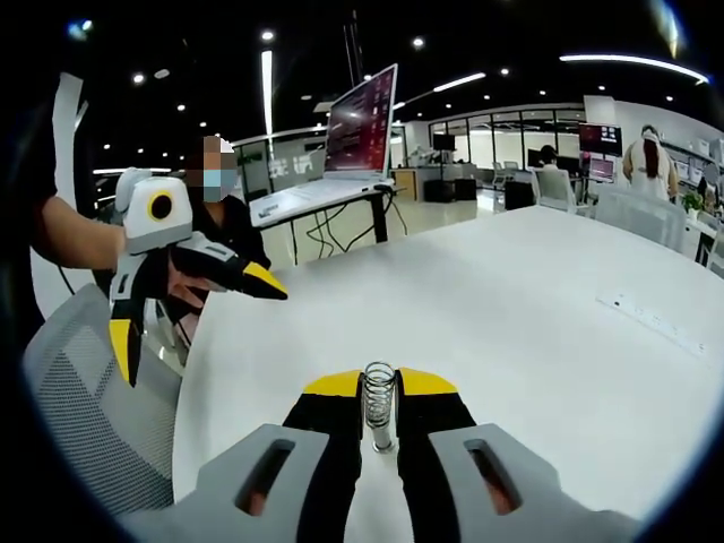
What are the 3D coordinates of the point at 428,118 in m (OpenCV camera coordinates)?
(1.456, -3.876, 5.257)

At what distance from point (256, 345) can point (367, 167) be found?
380mm

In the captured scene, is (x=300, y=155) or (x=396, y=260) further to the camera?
(x=300, y=155)

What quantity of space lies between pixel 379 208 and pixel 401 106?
5.810m

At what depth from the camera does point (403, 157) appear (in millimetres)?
5564

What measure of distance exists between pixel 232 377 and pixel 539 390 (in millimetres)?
322

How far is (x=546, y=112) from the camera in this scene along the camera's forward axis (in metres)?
3.566

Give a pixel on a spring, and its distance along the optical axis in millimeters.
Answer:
(379, 405), 117 millimeters

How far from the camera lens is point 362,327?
0.294 m

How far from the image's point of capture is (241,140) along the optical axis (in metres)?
4.588

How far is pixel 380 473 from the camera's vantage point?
0.412 feet

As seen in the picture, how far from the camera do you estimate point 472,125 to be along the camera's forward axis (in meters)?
4.964

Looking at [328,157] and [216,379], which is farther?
[328,157]

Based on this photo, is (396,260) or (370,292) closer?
(370,292)

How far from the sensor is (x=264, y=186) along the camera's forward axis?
201.42 inches

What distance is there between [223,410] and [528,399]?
0.293 metres

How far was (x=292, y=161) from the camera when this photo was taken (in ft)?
16.762

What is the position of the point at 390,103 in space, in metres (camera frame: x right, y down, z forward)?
(0.034, -0.297, 0.362)
